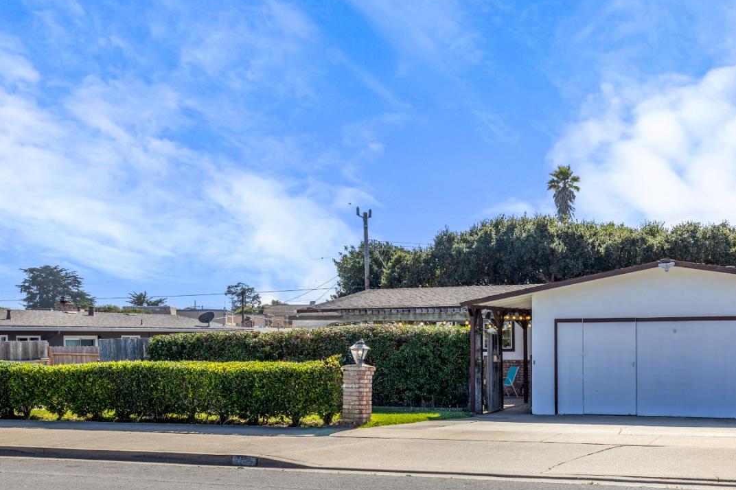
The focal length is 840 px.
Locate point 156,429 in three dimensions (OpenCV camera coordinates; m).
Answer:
(-3.95, 3.46, 15.86)

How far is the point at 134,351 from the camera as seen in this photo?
23126 millimetres

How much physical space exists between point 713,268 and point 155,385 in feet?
38.1

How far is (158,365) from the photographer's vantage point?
56.9 feet

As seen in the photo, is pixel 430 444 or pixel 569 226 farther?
pixel 569 226

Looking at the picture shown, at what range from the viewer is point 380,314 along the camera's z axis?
27894mm

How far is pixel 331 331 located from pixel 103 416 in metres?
5.82

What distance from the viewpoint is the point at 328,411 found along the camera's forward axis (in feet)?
52.3

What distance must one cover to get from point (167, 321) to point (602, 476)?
32.1 m

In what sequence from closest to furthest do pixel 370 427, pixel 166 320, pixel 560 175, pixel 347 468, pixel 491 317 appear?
1. pixel 347 468
2. pixel 370 427
3. pixel 491 317
4. pixel 166 320
5. pixel 560 175

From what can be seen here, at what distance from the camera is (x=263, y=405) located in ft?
53.1

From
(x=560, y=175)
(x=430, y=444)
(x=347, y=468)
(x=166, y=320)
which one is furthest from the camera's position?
(x=560, y=175)

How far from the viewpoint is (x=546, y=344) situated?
18.8 meters

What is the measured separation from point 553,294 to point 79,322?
70.6 feet

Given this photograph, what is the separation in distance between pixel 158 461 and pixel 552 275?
33.2 m

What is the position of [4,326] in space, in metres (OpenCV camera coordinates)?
(-12.57, 2.83, 29.73)

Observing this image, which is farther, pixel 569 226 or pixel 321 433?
pixel 569 226

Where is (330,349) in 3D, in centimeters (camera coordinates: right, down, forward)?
(-94, 263, 2117)

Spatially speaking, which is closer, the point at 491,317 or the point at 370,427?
the point at 370,427

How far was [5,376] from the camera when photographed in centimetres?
1852

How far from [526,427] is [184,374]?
6.84 m

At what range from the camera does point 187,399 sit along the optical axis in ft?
55.8

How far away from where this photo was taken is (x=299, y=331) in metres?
21.4
